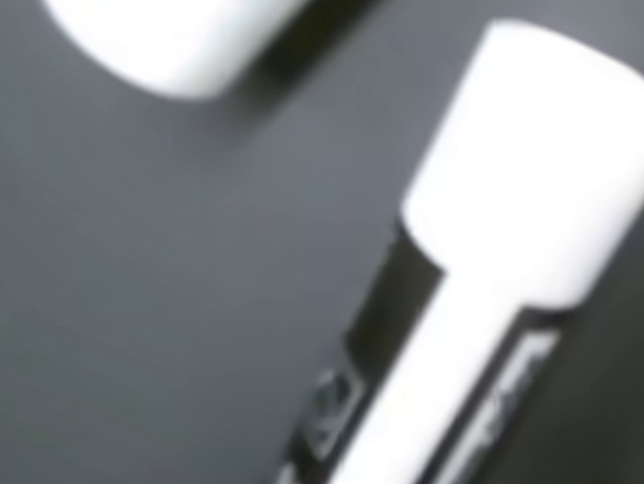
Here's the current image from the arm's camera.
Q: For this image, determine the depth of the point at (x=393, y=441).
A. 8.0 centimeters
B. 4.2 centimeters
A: A
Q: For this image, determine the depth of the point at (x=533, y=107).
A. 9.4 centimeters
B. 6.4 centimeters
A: B
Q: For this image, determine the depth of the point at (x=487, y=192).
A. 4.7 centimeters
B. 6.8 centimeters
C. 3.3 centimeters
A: B
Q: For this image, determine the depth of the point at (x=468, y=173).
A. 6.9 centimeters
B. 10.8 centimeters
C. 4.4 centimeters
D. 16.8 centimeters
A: A
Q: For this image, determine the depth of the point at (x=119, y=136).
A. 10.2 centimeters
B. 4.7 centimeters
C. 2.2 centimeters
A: A
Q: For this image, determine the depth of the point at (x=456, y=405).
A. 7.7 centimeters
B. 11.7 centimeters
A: A
